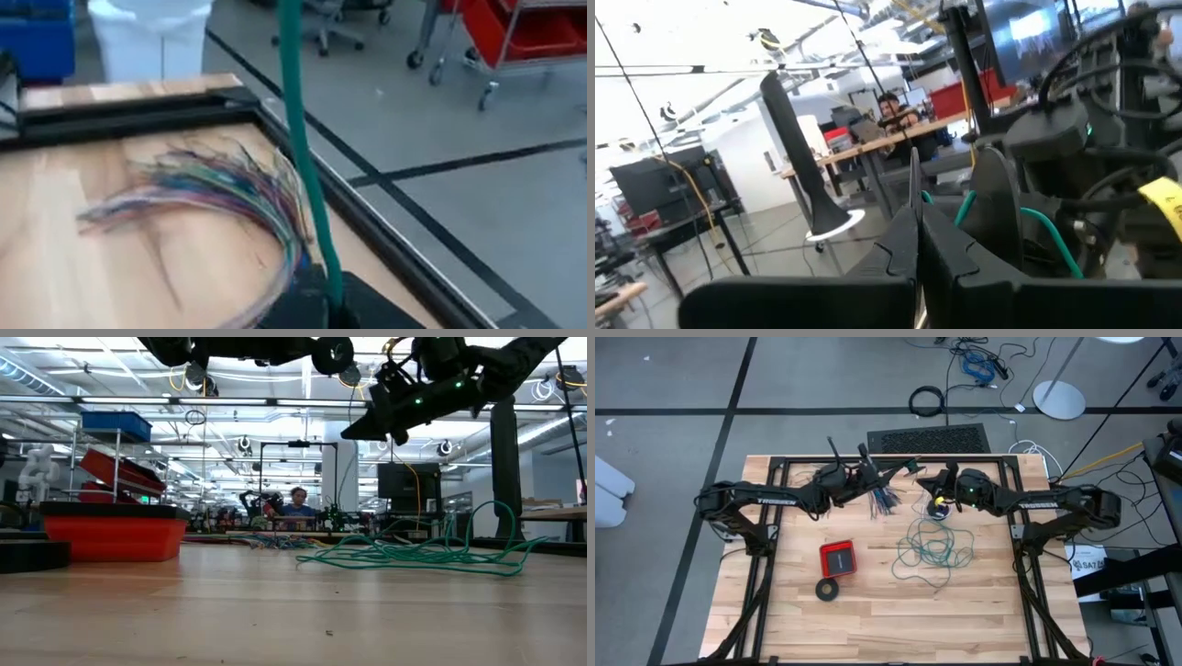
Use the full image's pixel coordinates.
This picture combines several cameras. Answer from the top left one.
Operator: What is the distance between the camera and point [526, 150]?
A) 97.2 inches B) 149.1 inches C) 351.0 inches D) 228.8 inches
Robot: A
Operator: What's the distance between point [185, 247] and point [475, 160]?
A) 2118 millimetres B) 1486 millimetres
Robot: A
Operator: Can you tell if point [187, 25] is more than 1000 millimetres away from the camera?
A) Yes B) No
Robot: A
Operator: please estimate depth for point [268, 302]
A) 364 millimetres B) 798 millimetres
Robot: A
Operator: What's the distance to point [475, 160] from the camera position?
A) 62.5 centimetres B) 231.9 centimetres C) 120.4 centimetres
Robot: B
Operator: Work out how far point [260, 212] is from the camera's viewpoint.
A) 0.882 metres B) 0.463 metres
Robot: B
